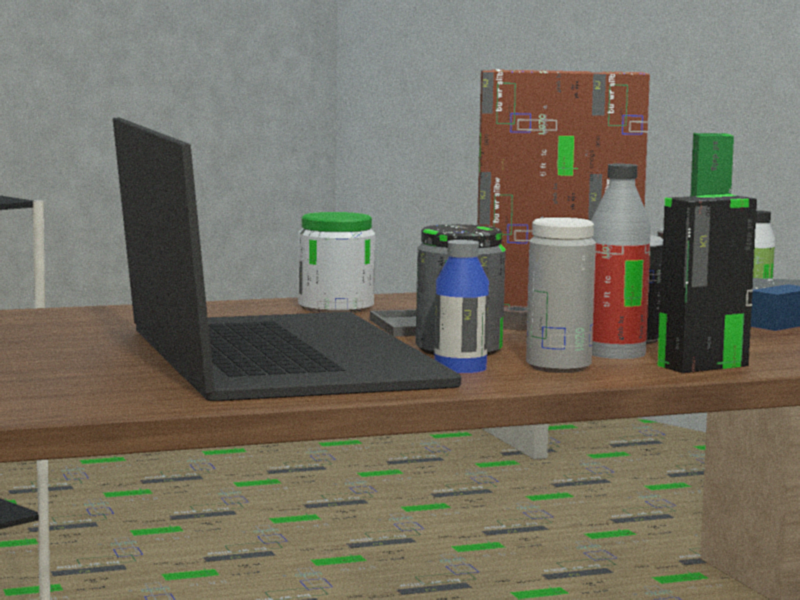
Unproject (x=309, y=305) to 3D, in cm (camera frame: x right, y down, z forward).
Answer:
(-10.4, 0.6, 201.7)

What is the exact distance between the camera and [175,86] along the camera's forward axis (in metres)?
5.843

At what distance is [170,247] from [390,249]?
15.249 feet

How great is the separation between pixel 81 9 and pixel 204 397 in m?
4.183

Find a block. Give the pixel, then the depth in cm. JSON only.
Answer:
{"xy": [776, 307], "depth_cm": 194.6}

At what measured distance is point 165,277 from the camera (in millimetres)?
1668

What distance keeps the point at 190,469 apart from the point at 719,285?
3305 millimetres

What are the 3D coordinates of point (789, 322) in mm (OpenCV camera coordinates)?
(435, 25, 1966)

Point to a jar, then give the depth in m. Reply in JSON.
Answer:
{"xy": [336, 262], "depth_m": 1.998}

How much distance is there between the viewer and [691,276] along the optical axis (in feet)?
5.576

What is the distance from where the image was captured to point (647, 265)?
5.845ft

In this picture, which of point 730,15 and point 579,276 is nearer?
point 579,276

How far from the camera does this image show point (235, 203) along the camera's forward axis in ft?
19.999

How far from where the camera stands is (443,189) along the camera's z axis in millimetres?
6055

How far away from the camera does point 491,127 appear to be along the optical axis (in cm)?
193.8

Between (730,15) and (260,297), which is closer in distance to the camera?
(730,15)

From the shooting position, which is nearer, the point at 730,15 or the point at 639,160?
the point at 639,160

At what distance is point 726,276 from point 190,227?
0.540m

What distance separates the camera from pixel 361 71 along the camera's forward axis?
246.95 inches
